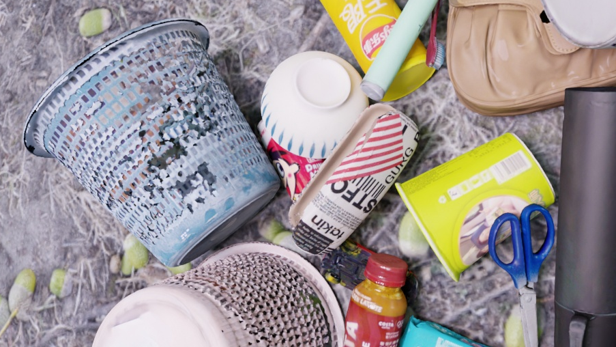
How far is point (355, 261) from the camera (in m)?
0.649
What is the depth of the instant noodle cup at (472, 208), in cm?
60.2
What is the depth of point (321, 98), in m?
0.624
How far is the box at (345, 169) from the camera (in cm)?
61.8
